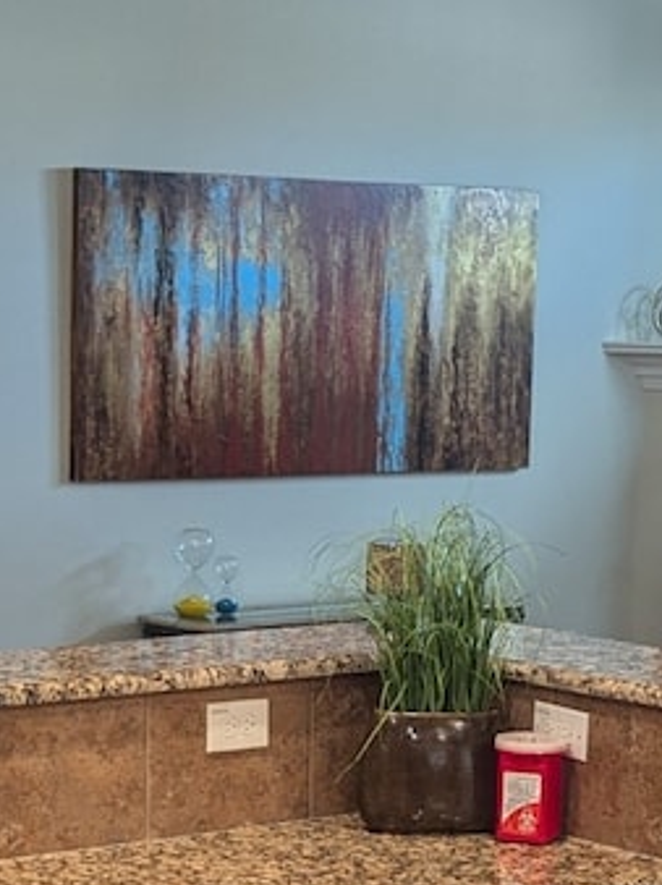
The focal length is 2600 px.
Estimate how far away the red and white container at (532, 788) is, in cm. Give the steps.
Edge pixels: (532, 731), (532, 845)
Real span ≈ 18.0 cm
Span in pixels = 845 - 731 = 114 px
Distance from the camera = focal length · real span / span in pixels = 2600 · 18.0 / 114 = 410.5 cm
